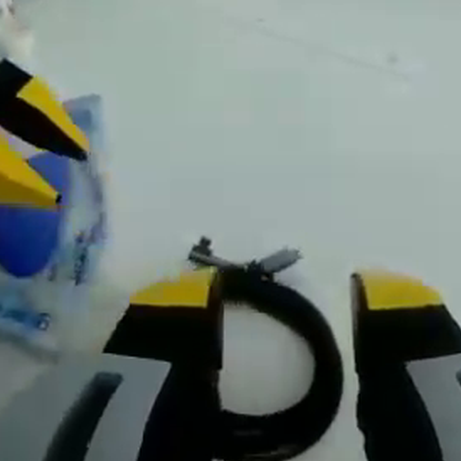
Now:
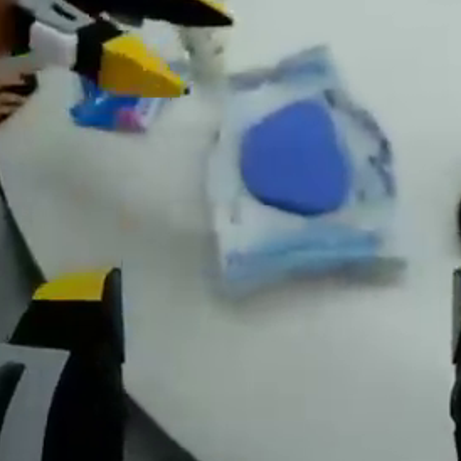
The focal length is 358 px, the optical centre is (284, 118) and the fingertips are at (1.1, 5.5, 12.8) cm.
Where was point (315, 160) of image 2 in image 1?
[38, 220]
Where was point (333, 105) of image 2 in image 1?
[80, 164]
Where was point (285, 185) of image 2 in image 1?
[1, 239]
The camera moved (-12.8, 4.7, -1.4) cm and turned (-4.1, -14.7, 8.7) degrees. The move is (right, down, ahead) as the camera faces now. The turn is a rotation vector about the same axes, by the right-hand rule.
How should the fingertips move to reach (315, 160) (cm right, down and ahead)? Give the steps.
Same point in image 1: (38, 220)
Lens distortion: too large to triangulate
Estimated depth ≈ 24.9 cm
Right of the camera = (x − centre x) × depth ÷ focal length = (315 − 284) × 24.9 ÷ 358 = 2.2 cm
Down from the camera = (y − centre y) × depth ÷ focal length = (160 − 118) × 24.9 ÷ 358 = 2.9 cm
From the fingertips = (right, down, depth) − fingertips = (2.2, 2.9, 24.9) − (1.1, 5.5, 12.8) = (1.1, -2.6, 12.1) cm
Would the fingertips close on that exact spot? no
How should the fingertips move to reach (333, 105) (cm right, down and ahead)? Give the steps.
Same point in image 1: (80, 164)
Lens distortion: too large to triangulate
Estimated depth ≈ 29.3 cm
Right of the camera = (x − centre x) × depth ÷ focal length = (333 − 284) × 29.3 ÷ 358 = 4.0 cm
Down from the camera = (y − centre y) × depth ÷ focal length = (105 − 118) × 29.3 ÷ 358 = -1.1 cm
From the fingertips = (right, down, depth) − fingertips = (4.0, -1.1, 29.3) − (1.1, 5.5, 12.8) = (2.9, -6.6, 16.5) cm
Would the fingertips close on that exact spot? no
